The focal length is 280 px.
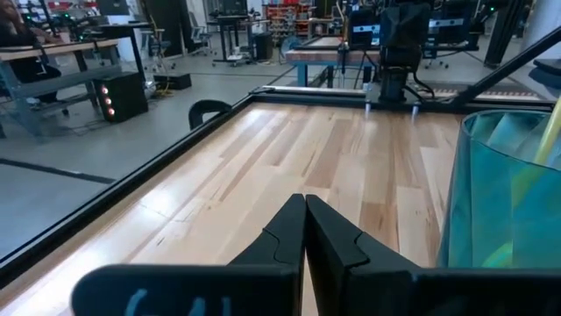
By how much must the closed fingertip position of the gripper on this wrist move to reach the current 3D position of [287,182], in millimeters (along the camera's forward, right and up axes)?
(320, -2, -14)

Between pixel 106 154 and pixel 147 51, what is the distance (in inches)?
114.57

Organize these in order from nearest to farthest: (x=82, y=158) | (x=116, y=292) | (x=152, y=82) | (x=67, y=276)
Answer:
1. (x=116, y=292)
2. (x=67, y=276)
3. (x=82, y=158)
4. (x=152, y=82)

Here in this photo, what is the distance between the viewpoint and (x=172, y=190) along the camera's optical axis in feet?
1.391

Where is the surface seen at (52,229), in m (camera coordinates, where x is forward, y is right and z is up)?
(0.327, -0.269, -0.081)

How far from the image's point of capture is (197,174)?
46.4 cm

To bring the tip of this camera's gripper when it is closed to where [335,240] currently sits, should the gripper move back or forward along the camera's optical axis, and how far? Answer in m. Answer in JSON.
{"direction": "back", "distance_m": 0.040}

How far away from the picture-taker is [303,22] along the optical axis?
16.907 feet

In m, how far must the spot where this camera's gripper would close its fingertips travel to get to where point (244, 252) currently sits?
0.051

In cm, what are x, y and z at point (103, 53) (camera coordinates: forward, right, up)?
(363.7, -231.4, 137.7)

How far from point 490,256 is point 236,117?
61.3cm

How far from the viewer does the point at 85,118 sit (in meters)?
3.635

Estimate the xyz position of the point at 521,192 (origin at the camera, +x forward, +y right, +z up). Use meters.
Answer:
(0.138, 0.118, -0.016)

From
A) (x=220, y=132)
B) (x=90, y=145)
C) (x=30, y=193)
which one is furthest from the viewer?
(x=90, y=145)

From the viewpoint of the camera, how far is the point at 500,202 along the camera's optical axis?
14.9 centimetres

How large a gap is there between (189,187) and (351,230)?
38.8 cm

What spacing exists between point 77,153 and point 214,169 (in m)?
2.942

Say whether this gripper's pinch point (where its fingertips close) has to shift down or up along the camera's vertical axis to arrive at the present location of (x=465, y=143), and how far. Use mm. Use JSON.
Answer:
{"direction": "up", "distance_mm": 29}

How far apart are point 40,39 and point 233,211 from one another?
3.706 m

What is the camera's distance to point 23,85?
277.8 centimetres

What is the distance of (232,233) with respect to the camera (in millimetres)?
335

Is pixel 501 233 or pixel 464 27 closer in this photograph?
pixel 501 233

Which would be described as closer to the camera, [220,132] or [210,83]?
[220,132]

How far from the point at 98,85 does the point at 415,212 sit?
12.706ft

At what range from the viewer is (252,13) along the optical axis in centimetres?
525.1

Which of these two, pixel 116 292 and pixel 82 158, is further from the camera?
pixel 82 158

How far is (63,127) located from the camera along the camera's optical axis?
337.2 centimetres
